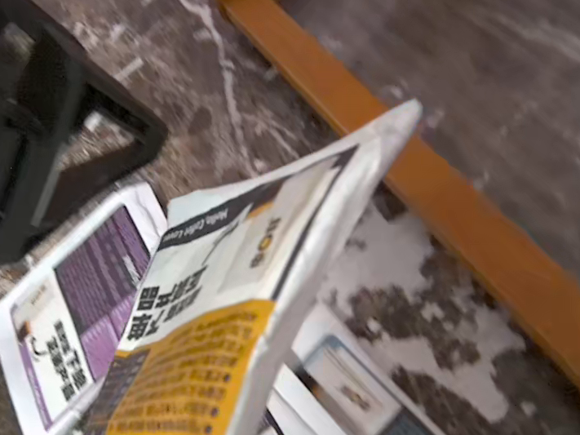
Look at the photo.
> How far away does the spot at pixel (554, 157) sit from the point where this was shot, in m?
0.245 metres.
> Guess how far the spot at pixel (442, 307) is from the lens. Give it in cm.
23.3 centimetres.
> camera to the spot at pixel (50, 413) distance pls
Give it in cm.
25.3 centimetres.
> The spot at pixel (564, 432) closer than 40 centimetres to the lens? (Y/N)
Y.
